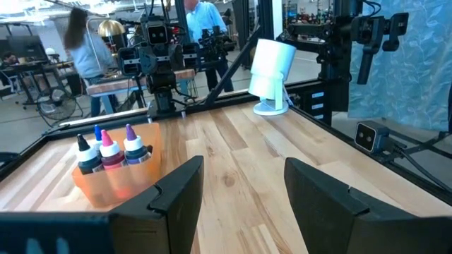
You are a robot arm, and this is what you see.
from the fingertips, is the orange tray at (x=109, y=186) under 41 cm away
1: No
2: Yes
2
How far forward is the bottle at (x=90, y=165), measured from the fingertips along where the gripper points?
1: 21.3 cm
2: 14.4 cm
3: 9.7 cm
1
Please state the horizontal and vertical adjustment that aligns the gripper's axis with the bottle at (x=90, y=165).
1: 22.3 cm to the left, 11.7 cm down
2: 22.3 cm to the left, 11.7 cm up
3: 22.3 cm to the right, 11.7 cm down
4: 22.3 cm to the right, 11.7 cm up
1
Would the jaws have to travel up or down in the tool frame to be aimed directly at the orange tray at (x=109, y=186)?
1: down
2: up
1
